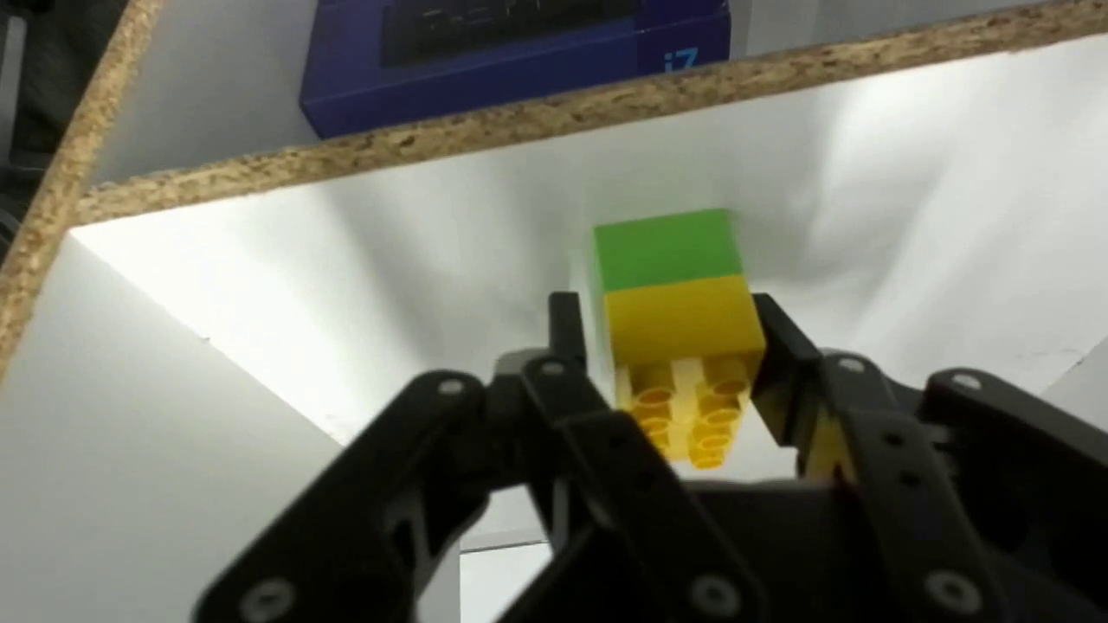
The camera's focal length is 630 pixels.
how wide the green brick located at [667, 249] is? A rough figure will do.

Somewhere near 17 millimeters.

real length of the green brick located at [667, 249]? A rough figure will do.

About 33 millimeters.

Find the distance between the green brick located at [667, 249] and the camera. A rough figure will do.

Its depth is about 152 millimeters.

